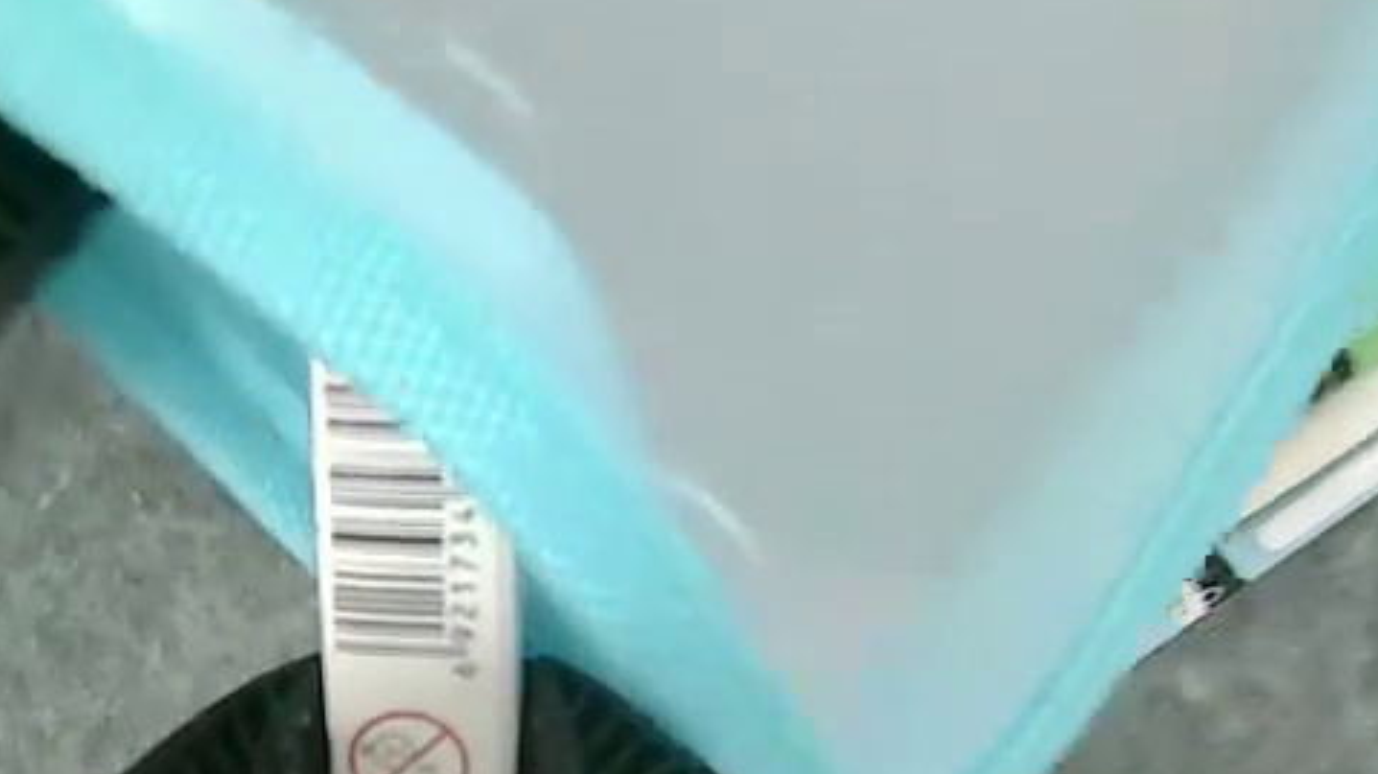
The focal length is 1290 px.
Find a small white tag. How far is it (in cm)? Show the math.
Pixel: (392, 556)
Edges: (320, 644), (518, 635)
Span in pixels = sqrt((518 - 320)**2 + (644 - 635)**2) = 198 px
True span ~ 1.8 cm
Distance from the camera = focal length * true span / span in pixels = 1290 * 1.8 / 198 = 11.7 cm
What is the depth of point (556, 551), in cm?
11.4
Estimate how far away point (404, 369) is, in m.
0.105
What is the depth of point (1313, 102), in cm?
21.6
